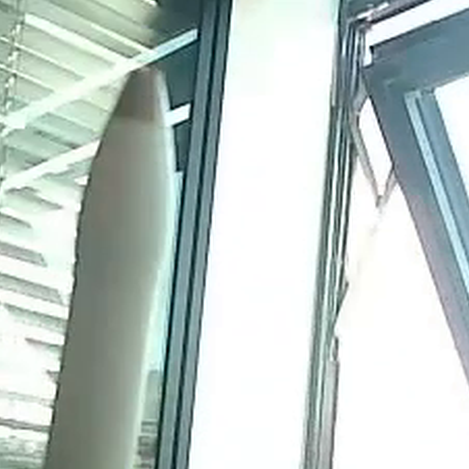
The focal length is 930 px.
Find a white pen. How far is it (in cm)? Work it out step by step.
Pixel: (123, 235)
Edge pixels: (48, 440), (136, 453)
Span in the image = √((136 - 48)² + (453 - 440)²) = 89 px
Actual span ≈ 1.2 cm
Depth = focal length × actual span / span in the image = 930 × 1.2 / 89 = 12.5 cm
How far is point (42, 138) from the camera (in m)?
0.793
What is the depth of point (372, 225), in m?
0.958
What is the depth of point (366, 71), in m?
0.973
